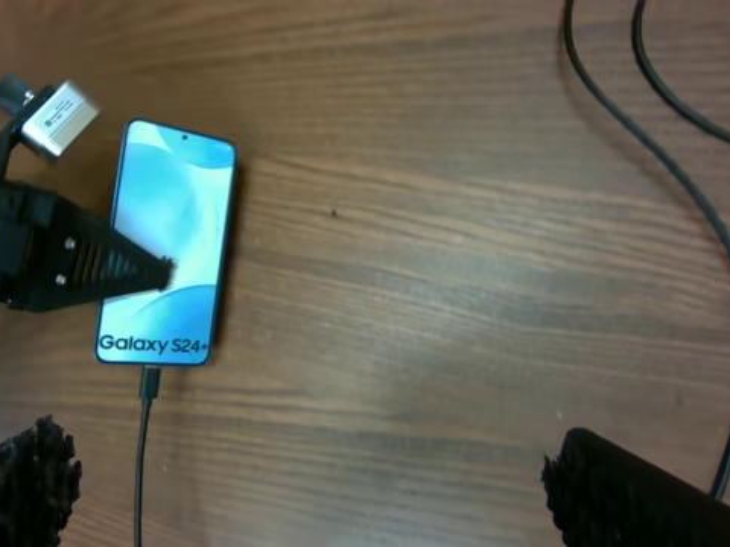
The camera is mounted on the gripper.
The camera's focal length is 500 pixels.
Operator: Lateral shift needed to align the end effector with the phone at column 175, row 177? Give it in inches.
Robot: 4.0 inches to the left
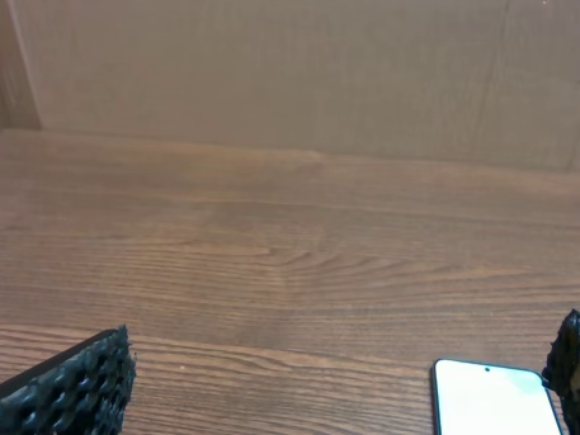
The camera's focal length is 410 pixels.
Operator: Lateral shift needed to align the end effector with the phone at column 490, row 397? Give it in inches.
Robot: 4.2 inches to the right
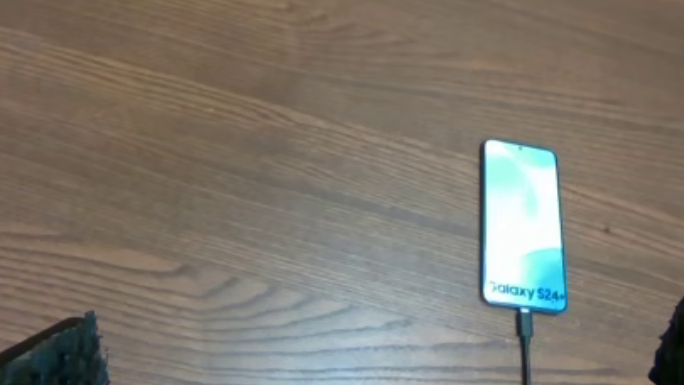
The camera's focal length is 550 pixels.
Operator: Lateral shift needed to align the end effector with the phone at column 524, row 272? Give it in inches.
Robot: 5.3 inches to the right
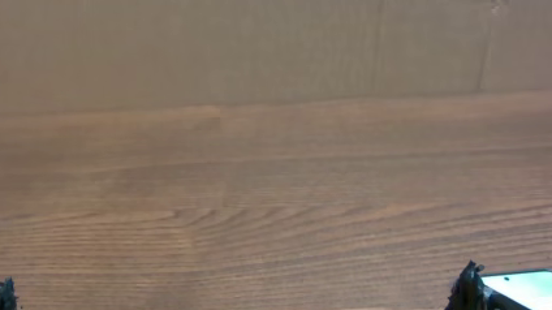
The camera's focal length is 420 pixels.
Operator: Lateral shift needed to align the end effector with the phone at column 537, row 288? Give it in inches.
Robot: 8.5 inches to the right
